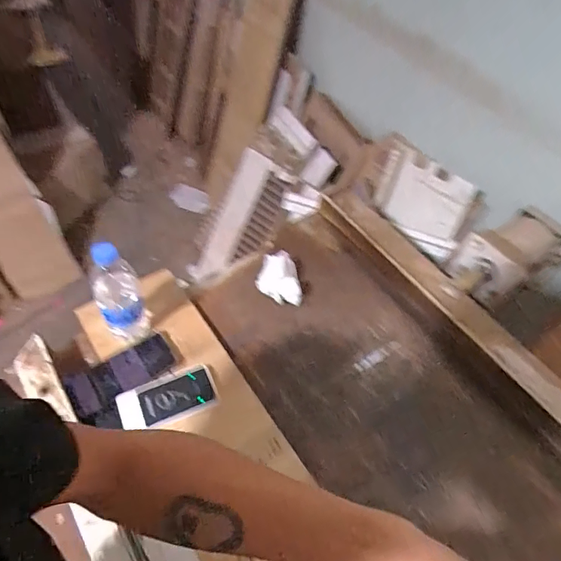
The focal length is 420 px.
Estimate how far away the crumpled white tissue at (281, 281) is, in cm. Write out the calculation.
Opposite edges: (281, 250), (281, 305)
Real span ≈ 11.0 cm
Apparent span = 305 - 250 = 55 px
Distance = focal length × real span / apparent span = 420 × 11.0 / 55 = 84.0 cm
